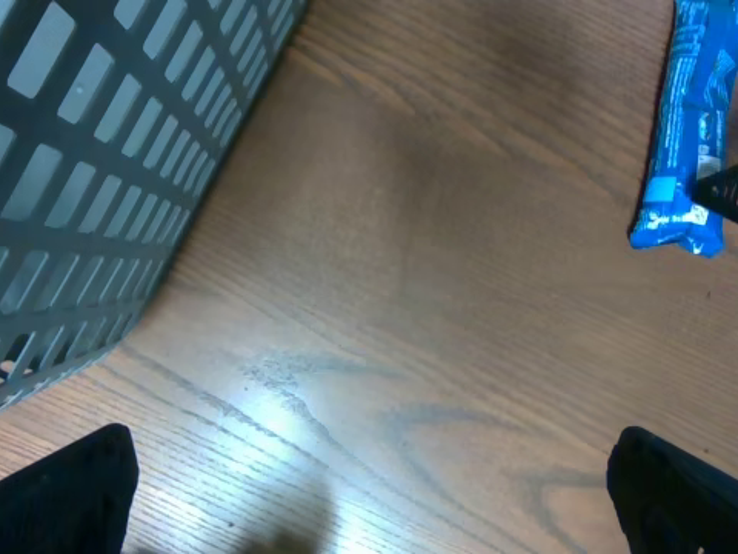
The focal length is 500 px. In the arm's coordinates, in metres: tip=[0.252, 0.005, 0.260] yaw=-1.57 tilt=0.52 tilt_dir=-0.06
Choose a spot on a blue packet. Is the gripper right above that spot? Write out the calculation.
Blue packet: pixel (715, 25)
Going straight down, the gripper lands at: (355, 346)
Offset right in the image ≈ 0.256 m
Offset up in the image ≈ 0.233 m
Image right, in the arm's axes = (cos(yaw), sin(yaw)) = (cos(-1.57), sin(-1.57)) = (0.001, -1.000)
Image up, in the arm's axes = (-sin(yaw), cos(yaw)) = (1.000, 0.001)
Move = offset right × image right + offset up × image up = 0.256 × (0.001, -1.000) + 0.233 × (1.000, 0.001) = (0.233, -0.256) m
New position = tip + move = (0.252, 0.005) + (0.233, -0.256) = (0.485, -0.251) m
Length of the move = √(0.233² + (-0.256)²) = 0.346 m
Lined up (within 0.02 m)? 0.346 ≥ 0.02, so no
